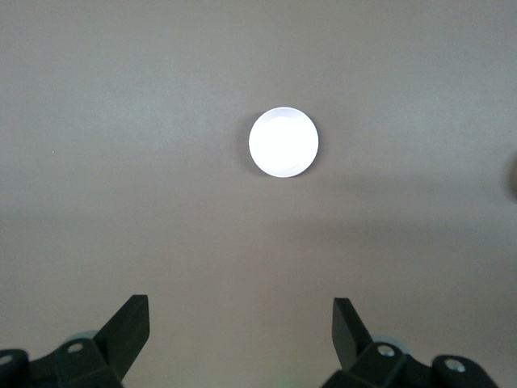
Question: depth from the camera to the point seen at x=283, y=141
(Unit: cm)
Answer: Roughly 56.5 centimetres.

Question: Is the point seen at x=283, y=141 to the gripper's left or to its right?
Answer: Right.

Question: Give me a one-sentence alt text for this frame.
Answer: A round white object on a plain grey-beige surface, with two black gripper fingers at the bottom of the view.

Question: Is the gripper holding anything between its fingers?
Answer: No, the space between the fingers is empty.

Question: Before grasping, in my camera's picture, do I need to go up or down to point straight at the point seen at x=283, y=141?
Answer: Up.

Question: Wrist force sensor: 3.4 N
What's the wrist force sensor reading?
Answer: The wrist force sensor reads 3.4 N.

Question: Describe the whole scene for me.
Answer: The wrist camera faces a plain, slightly glossy grey-beige surface with a bright white disc-like object in the upper middle. Two black gripper fingers with visible screws come in from the bottom corners. A dark patch is just visible at the right edge.

